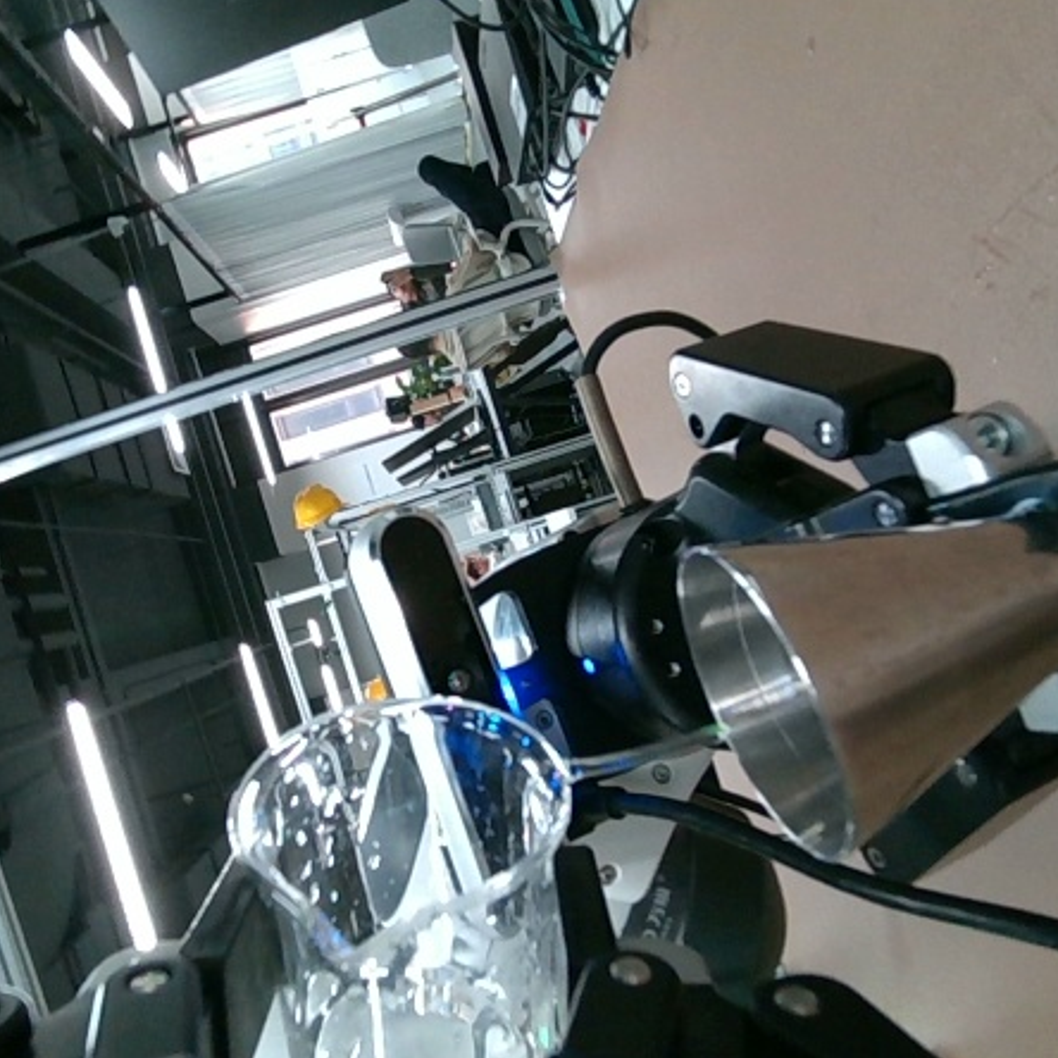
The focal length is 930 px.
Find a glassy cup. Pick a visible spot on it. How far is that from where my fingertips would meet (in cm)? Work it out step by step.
Where the fingertips would meet: at (416, 885), depth ≈ 16.4 cm
Glassy cup: at (401, 825), depth ≈ 15.9 cm
Ahead = object depth - fingertip depth = 15.9 - 16.4 = -0.5 cm
Right of the fingertips ≈ -0.2 cm
Down from the fingertips ≈ -1.2 cm
Total distance = √(ahead² + right² + down²) = √((-0.5)² + (-0.2)² + (-1.2)²) = 1.3 cm
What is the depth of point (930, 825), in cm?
18.5
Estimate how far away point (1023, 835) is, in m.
0.55
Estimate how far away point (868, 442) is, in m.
0.17
